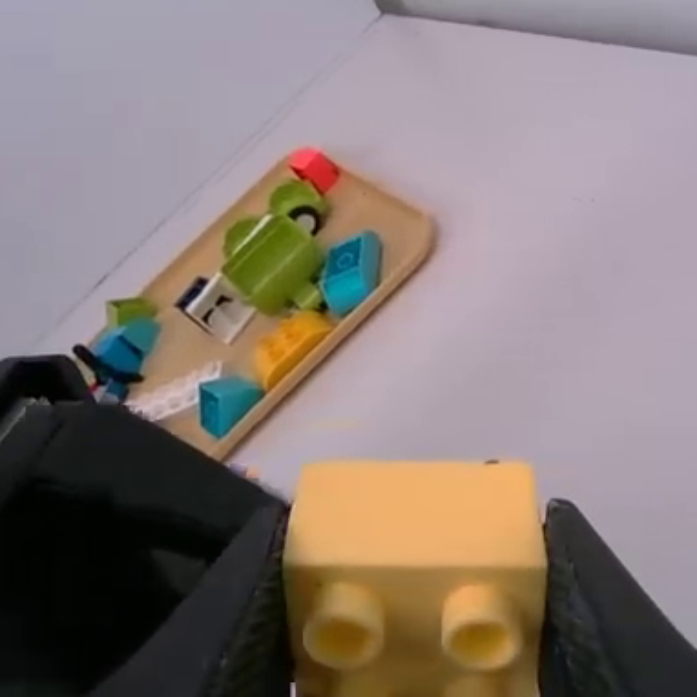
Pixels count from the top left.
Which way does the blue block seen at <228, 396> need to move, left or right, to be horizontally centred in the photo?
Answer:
right
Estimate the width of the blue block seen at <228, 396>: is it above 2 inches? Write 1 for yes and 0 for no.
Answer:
0
